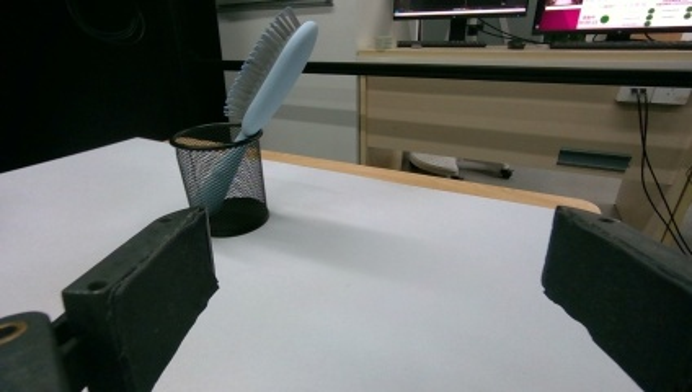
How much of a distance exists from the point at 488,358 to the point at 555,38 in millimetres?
1629

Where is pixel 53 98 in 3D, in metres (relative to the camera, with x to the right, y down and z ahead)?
(-1.054, -0.349, 1.270)

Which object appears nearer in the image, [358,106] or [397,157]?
[358,106]

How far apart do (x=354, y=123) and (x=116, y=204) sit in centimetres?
124.5

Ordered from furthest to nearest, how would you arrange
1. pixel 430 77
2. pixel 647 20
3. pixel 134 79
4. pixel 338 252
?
pixel 134 79
pixel 647 20
pixel 430 77
pixel 338 252

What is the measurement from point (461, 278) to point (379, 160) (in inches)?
60.59

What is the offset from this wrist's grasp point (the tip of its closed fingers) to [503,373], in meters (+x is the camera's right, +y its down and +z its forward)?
(0.085, 0.099, 0.097)

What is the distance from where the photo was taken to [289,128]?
1.742 m

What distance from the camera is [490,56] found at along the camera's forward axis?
126.9cm

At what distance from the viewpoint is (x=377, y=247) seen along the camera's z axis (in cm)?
33.9

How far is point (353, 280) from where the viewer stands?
293mm

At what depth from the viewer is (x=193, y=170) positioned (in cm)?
33.3

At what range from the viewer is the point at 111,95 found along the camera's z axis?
142.3 centimetres

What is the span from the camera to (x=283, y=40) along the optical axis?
29.7 centimetres

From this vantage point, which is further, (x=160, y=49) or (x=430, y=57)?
(x=160, y=49)

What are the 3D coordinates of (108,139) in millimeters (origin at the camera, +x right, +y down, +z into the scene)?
(-974, -230, 1449)

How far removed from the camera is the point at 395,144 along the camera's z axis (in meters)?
1.589

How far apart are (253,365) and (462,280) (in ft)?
0.564

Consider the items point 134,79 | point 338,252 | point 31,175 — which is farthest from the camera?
point 134,79

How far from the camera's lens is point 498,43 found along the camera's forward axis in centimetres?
174.9

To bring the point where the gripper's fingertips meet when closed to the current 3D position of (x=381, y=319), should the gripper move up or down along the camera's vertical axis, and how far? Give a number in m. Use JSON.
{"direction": "down", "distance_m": 0.082}

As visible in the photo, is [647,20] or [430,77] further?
[647,20]

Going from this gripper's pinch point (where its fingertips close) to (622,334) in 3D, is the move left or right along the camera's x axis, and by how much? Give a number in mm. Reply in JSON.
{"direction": "right", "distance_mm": 46}

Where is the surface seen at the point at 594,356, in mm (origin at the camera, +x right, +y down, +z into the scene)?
(154, 100, 217)

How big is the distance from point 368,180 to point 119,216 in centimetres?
30.8

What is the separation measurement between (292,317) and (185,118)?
5.048 ft

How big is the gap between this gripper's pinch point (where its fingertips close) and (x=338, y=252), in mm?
225
